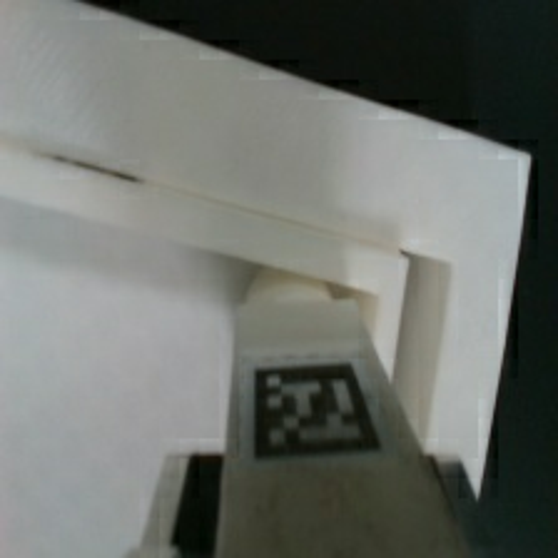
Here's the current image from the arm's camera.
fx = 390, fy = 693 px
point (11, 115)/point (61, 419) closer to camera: point (11, 115)
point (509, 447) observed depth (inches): 6.0
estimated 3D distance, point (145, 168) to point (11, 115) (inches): 1.2
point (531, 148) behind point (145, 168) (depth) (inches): 1.7
